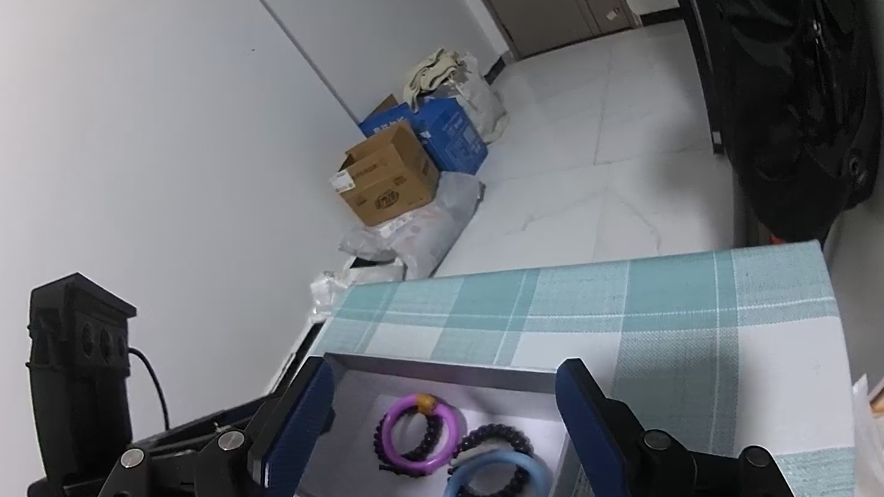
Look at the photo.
(1) Image question: is the white plastic bag near [424, 234] up or down from the blue carton near [441, 124]?
Solution: down
(2) Is the brown cardboard box near [387, 176] narrow enough to be grasped by fingers that can open only to 51cm? True or false?
Solution: True.
(3) Relative to the white plastic bag near [424, 234], where is the brown cardboard box near [387, 176] along the camera's left/right, up/down and forward/back axes? (Unit: cm)
Solution: left: 11.1, up: 17.2, forward: 1.1
